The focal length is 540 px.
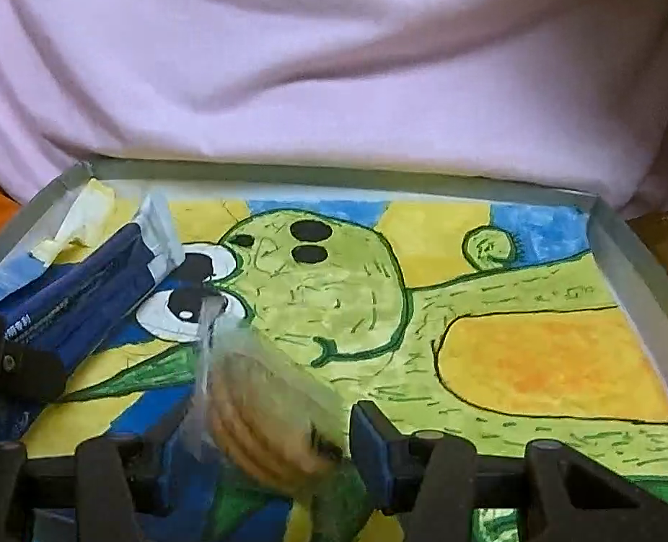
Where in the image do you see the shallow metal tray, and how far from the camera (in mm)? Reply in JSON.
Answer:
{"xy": [653, 303], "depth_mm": 243}

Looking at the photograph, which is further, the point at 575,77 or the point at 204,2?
the point at 575,77

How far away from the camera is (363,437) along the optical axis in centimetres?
11.8

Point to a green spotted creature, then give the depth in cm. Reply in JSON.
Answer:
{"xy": [415, 317], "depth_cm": 25.8}

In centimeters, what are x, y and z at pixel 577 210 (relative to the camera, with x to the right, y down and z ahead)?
(16.0, -4.0, 32.3)

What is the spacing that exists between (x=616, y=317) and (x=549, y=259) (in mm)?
57

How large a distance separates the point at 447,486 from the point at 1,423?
159 millimetres

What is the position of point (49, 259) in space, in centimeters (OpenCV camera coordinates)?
(-15.7, -0.7, 26.7)

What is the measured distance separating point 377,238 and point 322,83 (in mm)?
101

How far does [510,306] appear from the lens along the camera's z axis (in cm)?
26.8

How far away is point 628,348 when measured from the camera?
0.798ft

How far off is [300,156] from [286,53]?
0.064 m

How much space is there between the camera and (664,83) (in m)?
0.334

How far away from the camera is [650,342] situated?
23.8 cm

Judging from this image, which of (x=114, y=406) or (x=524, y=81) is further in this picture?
(x=524, y=81)

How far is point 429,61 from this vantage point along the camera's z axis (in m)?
0.325

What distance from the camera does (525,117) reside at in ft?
1.069

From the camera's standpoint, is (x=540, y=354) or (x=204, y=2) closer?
(x=540, y=354)

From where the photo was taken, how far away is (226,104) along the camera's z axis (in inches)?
12.17
